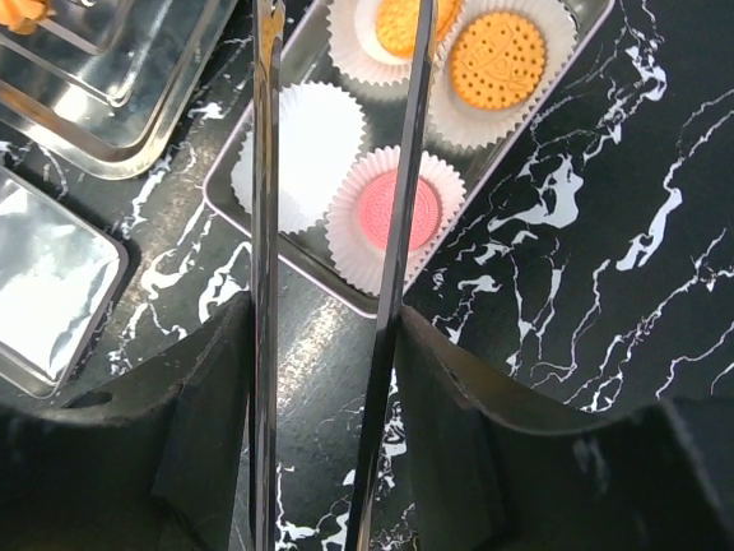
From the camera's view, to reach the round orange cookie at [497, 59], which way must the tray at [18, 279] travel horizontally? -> Right.
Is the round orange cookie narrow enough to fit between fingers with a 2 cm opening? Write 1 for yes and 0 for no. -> 0
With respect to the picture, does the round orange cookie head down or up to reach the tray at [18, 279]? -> Down.
